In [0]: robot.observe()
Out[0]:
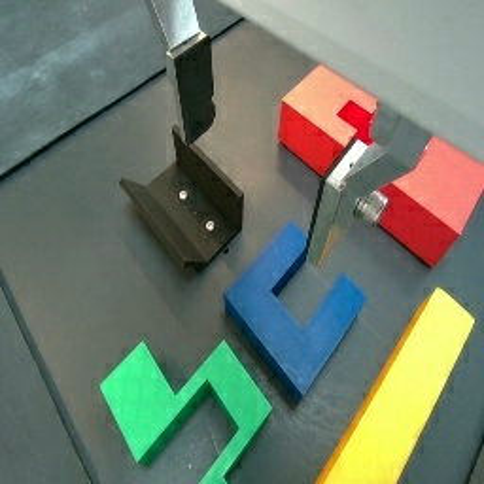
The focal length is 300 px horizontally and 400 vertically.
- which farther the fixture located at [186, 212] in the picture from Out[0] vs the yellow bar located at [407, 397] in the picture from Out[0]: The fixture.
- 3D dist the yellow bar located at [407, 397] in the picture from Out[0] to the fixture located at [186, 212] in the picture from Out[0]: 26 cm.
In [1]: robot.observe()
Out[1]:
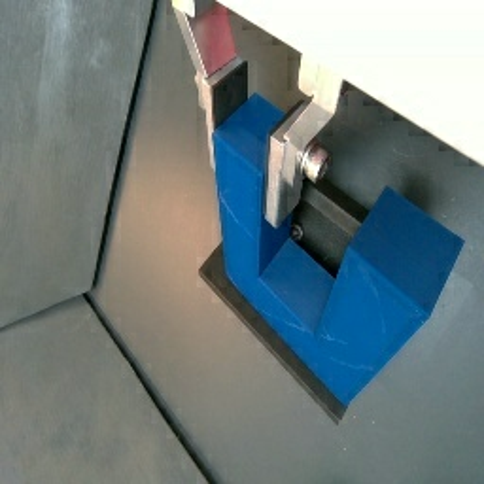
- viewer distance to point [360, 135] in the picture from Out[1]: 19 cm.
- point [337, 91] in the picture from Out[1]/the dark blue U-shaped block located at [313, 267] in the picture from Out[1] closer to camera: Point [337, 91] in the picture from Out[1].
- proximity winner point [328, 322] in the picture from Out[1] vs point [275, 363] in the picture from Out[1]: Point [328, 322] in the picture from Out[1].
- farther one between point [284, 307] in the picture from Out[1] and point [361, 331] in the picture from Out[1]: Point [284, 307] in the picture from Out[1].
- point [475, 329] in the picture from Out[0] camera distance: 30 cm.
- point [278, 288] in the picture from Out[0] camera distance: 31 cm.
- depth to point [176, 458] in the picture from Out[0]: 25 cm.
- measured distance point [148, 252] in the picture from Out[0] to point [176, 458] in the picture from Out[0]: 17 cm.
